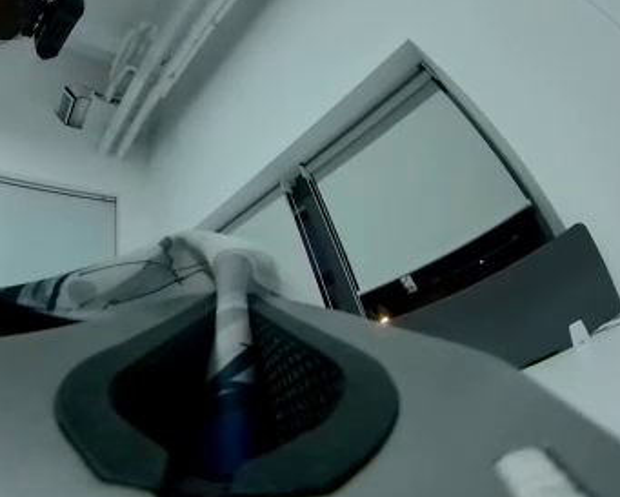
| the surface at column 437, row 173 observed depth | 96.8 cm |
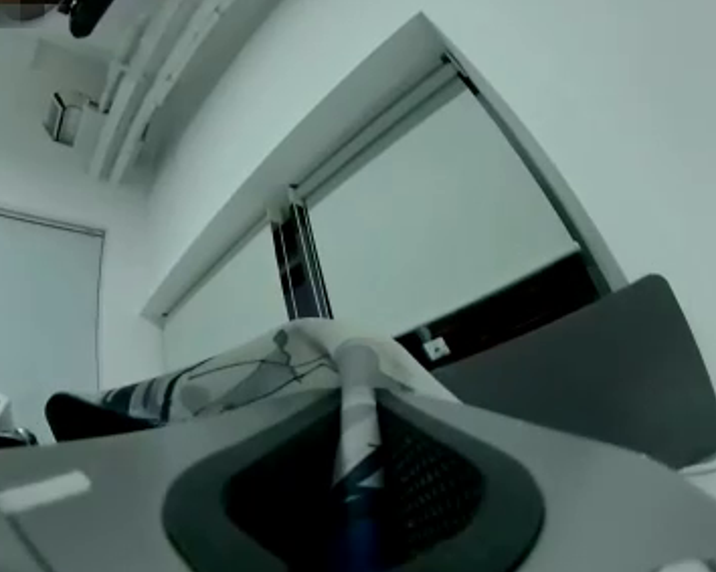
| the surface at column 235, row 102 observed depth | 115.5 cm |
